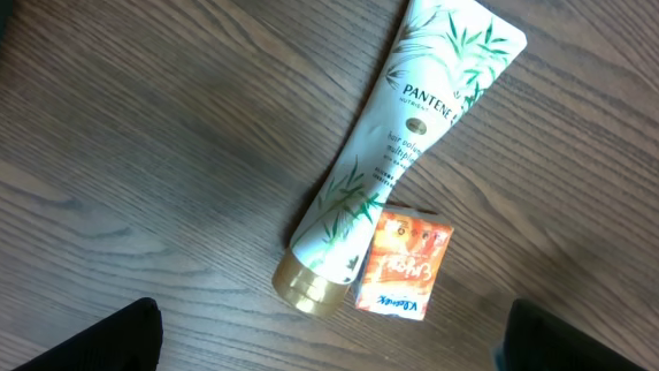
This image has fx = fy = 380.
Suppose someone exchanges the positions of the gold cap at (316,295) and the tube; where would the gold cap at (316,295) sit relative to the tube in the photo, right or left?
right
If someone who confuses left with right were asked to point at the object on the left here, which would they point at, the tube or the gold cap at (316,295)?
the tube
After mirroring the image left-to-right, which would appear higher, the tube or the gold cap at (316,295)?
the tube
